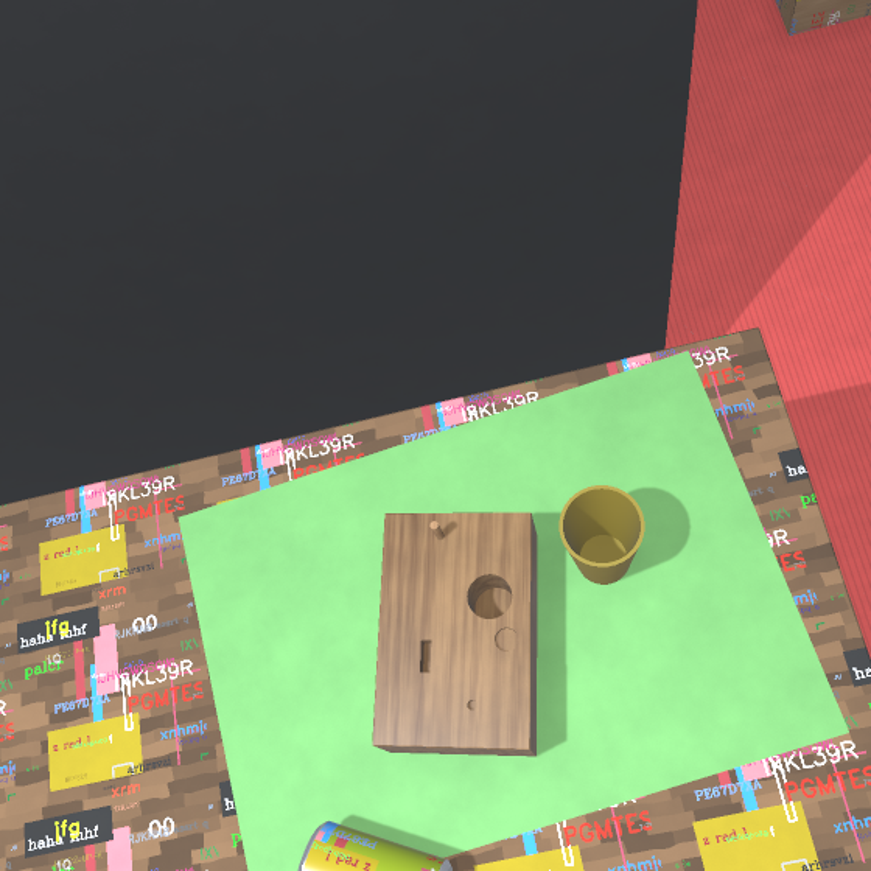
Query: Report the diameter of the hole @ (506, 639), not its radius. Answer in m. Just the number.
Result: 0.02
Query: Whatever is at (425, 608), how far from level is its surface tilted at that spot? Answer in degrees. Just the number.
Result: 0
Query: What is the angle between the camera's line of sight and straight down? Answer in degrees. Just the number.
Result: 22
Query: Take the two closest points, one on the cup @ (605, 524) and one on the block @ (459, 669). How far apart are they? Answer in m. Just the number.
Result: 0.03
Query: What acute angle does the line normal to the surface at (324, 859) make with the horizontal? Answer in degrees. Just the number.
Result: 72
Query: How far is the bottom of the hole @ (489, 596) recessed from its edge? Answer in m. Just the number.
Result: 0.05
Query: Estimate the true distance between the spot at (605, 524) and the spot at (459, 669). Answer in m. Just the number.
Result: 0.18
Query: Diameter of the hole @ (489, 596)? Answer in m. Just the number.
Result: 0.04
